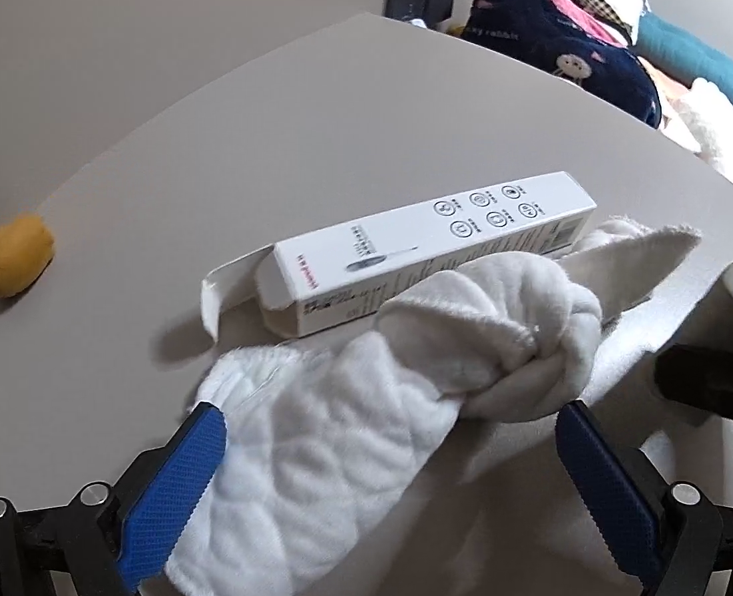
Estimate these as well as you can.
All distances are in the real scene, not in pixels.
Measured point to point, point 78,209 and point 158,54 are 11 centimeters apart.
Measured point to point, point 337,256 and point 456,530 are 10 centimeters apart.
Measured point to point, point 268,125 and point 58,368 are 17 centimeters apart.
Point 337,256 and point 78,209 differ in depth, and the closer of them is point 337,256.
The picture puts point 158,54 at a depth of 20 centimeters.
